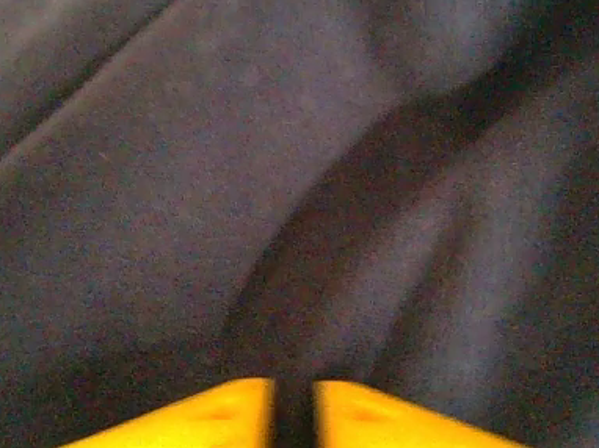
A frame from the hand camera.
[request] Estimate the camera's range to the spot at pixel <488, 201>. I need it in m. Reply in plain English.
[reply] The camera's distance to the spot at pixel <488, 201> comes out to 0.126m.
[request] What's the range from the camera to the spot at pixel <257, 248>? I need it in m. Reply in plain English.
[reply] Relative to the camera, the spot at pixel <257, 248> sits at a depth of 0.126m.
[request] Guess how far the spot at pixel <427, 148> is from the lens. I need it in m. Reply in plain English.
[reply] From the lens, the spot at pixel <427, 148> is about 0.132m away.
